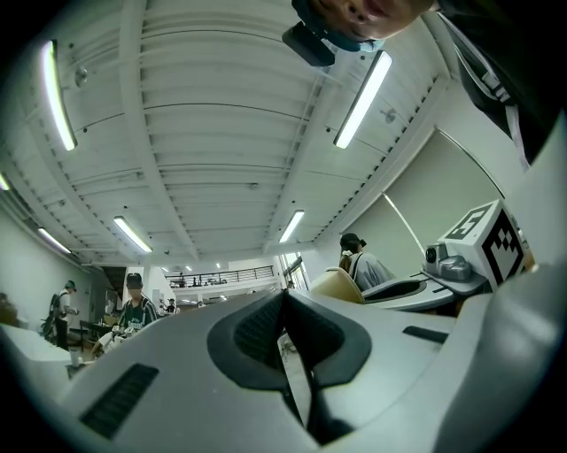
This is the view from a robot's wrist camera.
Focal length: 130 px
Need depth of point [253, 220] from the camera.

It's 305.4 cm away.

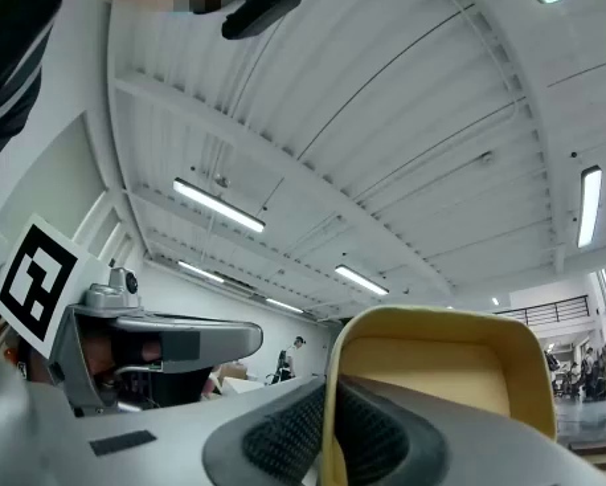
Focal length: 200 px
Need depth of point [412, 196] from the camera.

It's 219.8 cm away.

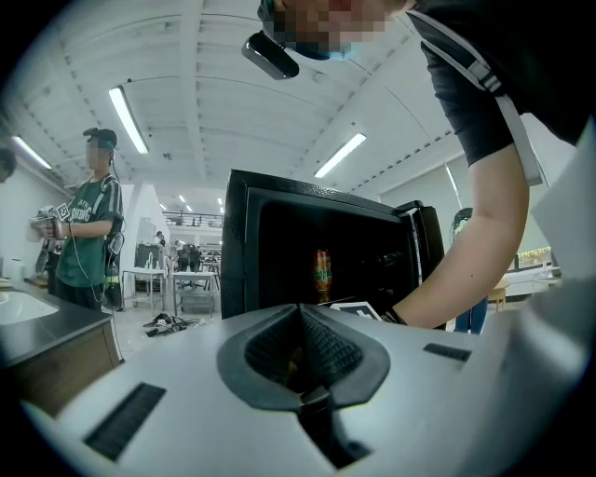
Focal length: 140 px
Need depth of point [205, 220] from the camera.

It's 407.6 cm away.

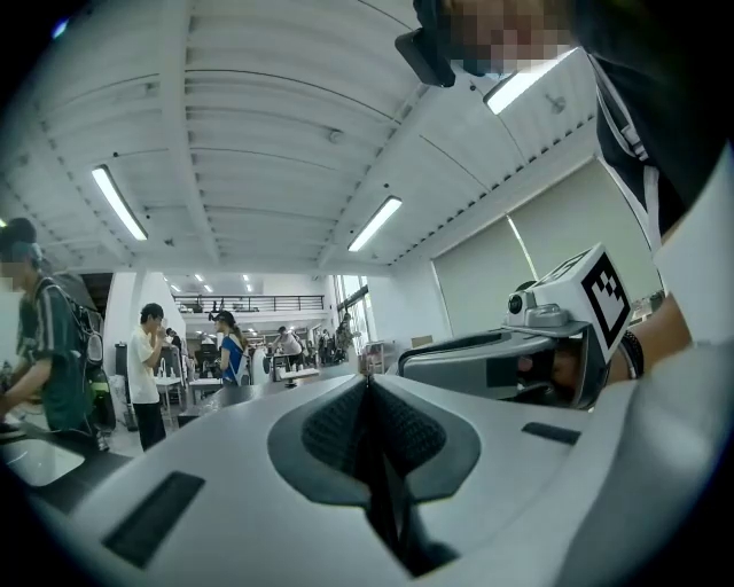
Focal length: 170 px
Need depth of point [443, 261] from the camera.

It's 387.6 cm away.

